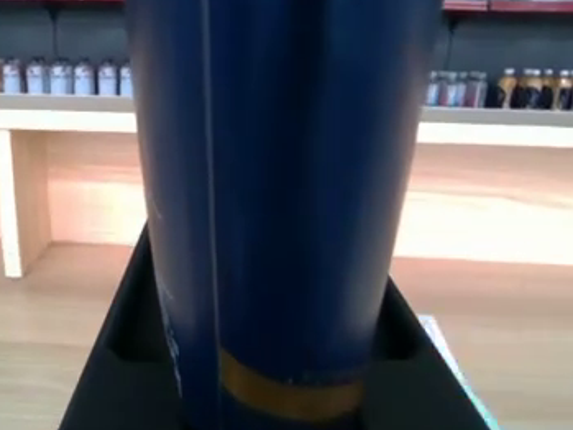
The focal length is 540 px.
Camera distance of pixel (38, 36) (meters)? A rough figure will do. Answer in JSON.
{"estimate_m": 2.03}
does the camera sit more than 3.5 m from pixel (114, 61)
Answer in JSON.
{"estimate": false}
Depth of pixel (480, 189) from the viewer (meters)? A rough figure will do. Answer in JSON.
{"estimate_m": 0.57}
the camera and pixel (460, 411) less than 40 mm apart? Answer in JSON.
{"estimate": false}
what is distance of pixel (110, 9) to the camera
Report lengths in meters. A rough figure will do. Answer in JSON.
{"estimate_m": 2.01}
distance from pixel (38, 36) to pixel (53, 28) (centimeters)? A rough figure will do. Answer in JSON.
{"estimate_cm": 7}
